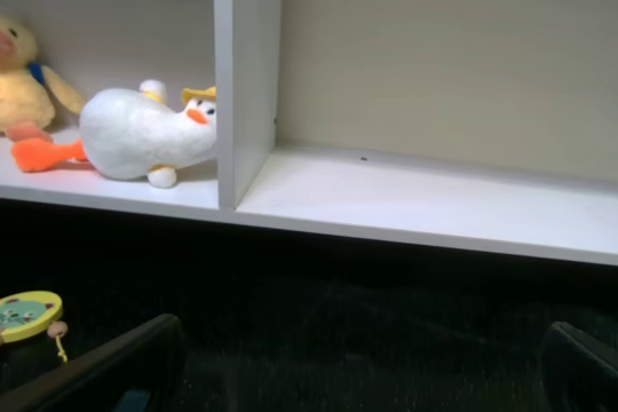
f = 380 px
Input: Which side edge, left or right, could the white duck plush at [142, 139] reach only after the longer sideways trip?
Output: right
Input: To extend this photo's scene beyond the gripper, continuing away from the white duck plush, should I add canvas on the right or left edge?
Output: right
